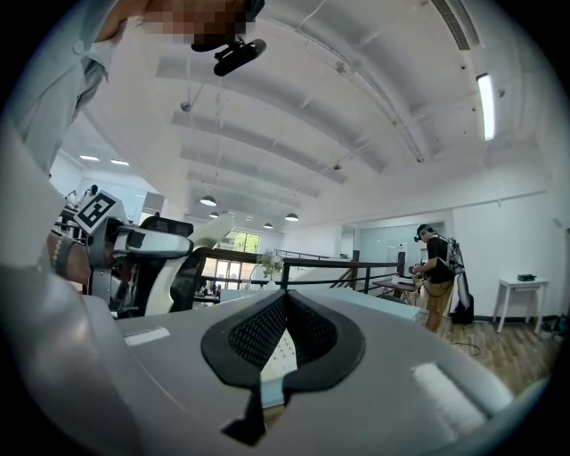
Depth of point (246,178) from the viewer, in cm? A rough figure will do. It's about 461 centimeters away.
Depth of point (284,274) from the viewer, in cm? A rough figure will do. It's about 116 centimeters away.
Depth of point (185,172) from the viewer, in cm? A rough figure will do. It's about 409 centimeters away.
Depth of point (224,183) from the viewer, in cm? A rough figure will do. It's about 482 centimeters away.
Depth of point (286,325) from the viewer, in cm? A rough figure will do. It's about 10 centimeters away.
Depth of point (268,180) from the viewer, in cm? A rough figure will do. It's about 460 centimeters away.
